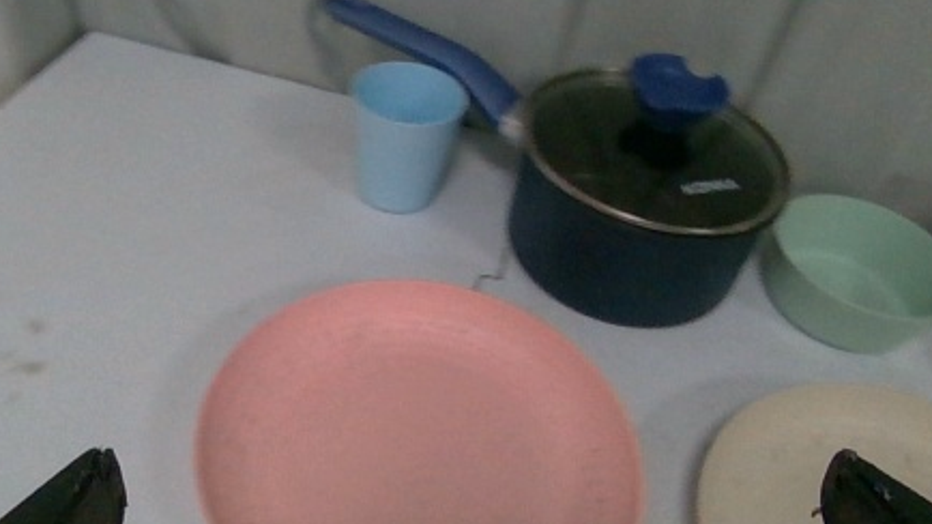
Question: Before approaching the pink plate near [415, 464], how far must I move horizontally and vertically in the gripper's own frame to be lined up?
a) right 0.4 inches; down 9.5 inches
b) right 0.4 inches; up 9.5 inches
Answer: a

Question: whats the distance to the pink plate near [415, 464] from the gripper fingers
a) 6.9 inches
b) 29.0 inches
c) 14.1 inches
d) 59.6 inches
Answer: c

